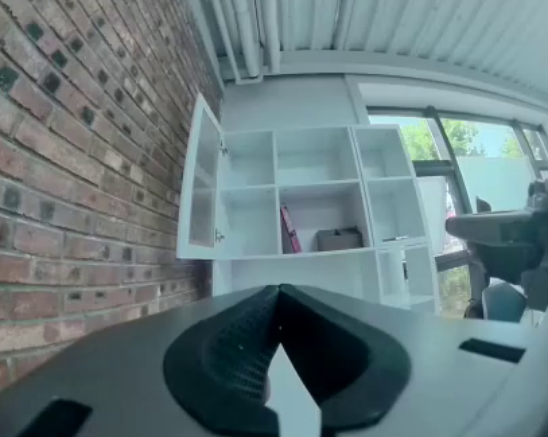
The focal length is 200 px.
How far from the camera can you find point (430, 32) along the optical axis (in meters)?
1.015

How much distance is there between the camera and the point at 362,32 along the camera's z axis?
114.3cm

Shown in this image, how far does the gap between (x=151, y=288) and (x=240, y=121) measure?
4.004ft

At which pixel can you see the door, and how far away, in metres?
(203,180), 0.770 metres

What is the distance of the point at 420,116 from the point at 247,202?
6.626 feet

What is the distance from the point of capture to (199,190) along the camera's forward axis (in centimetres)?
73.4

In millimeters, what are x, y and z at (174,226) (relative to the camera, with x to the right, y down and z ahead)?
(-397, 39, 772)

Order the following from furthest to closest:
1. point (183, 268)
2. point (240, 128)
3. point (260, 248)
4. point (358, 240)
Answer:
point (240, 128), point (260, 248), point (358, 240), point (183, 268)

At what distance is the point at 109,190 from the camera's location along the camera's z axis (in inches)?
17.22

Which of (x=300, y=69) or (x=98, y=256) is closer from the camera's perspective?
(x=98, y=256)

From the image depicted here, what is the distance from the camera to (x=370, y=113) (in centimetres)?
167.5

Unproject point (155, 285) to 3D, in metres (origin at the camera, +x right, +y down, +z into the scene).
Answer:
(-0.397, 0.235, 0.628)

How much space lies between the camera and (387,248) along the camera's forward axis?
827mm

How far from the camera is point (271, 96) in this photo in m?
1.404

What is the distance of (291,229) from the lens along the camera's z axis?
36.57 inches

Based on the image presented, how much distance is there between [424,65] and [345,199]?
1619 millimetres

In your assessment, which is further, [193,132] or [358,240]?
[358,240]

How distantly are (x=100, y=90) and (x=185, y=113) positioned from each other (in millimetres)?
508
